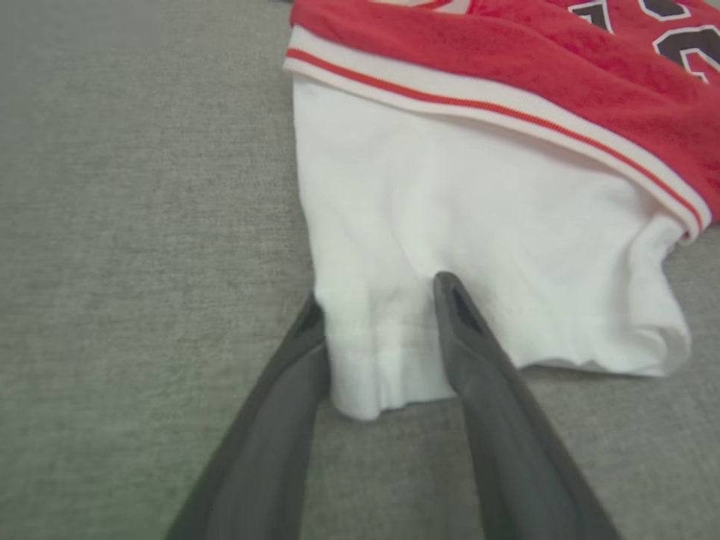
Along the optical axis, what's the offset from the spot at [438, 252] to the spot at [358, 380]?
-0.022 m

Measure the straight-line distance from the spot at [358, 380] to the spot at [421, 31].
0.127 m

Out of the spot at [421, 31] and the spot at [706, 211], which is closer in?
the spot at [706, 211]

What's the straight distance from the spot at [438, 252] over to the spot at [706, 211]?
0.094 m

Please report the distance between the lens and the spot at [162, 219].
0.115 m

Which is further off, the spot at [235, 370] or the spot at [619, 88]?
the spot at [619, 88]

